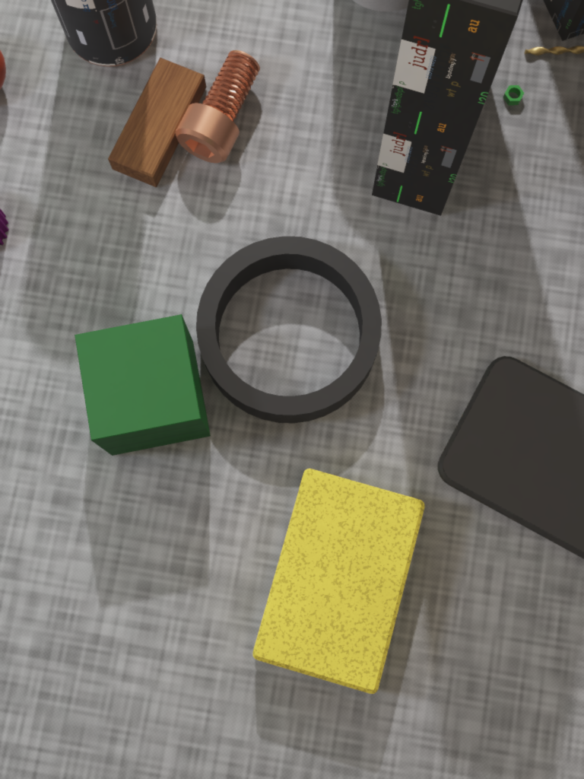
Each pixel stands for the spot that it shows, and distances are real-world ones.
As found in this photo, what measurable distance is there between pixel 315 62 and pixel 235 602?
0.306 m

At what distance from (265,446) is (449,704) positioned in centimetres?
15.9

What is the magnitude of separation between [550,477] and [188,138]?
26.2 cm

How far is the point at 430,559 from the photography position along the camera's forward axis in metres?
0.486

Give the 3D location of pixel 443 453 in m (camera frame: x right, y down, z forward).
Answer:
(0.079, 0.033, 0.491)

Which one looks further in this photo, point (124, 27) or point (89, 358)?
point (124, 27)

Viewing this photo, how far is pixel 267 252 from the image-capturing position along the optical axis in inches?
19.51

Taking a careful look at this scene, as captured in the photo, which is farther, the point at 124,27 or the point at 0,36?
the point at 0,36

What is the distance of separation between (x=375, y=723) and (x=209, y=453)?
159mm

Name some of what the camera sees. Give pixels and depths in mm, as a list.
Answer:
- sponge [339,581]: 458 mm

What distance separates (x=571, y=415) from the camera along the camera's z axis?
1.617 feet

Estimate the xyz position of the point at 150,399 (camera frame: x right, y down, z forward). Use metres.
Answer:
(-0.067, 0.005, 0.450)

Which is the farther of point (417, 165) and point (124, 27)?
point (124, 27)

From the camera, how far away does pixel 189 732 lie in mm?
469

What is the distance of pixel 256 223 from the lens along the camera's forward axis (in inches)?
20.65

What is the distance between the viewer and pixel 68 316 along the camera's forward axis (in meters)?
0.514

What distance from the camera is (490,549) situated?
487 millimetres

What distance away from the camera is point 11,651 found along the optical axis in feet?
1.567
